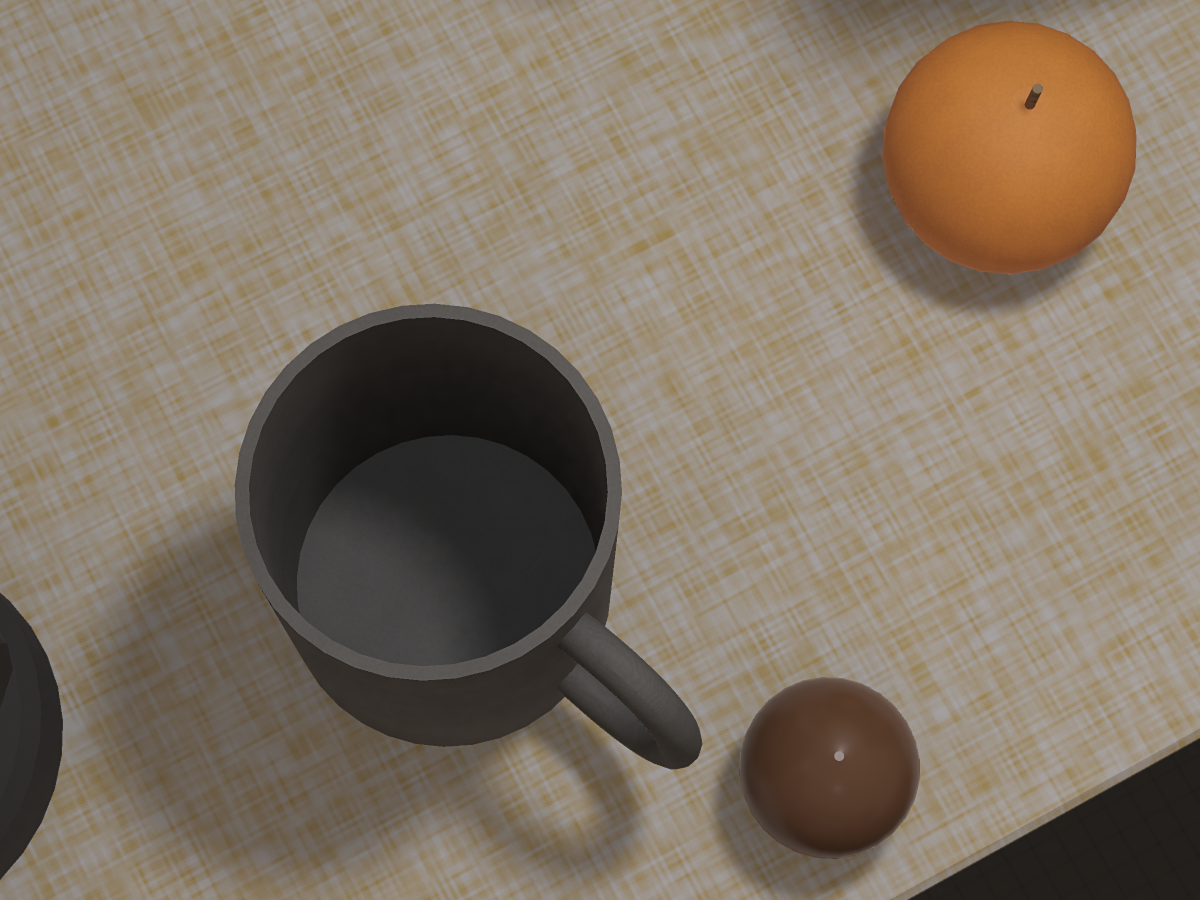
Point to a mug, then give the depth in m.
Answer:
(448,533), 0.628 m

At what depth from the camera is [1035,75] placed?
0.604 m

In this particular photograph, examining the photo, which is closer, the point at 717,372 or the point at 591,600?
the point at 591,600

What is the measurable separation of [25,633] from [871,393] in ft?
0.717

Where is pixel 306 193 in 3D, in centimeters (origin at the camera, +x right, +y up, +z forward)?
(-7.6, 6.7, 65.3)

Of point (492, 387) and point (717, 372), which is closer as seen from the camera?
point (492, 387)

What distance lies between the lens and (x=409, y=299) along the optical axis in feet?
2.122

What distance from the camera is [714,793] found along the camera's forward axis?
2.025 feet

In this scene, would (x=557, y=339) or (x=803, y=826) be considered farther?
(x=557, y=339)

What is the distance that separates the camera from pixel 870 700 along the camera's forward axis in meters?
0.588

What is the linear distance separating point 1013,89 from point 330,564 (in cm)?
20.3

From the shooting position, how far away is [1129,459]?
25.19 inches

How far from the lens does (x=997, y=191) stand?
60.2 centimetres

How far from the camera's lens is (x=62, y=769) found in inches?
24.24

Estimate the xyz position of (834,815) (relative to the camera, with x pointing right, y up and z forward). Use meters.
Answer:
(0.054, -0.084, 0.578)

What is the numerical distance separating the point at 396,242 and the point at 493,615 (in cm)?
10.2

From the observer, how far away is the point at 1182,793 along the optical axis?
1.339 m

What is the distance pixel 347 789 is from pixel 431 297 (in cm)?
12.8
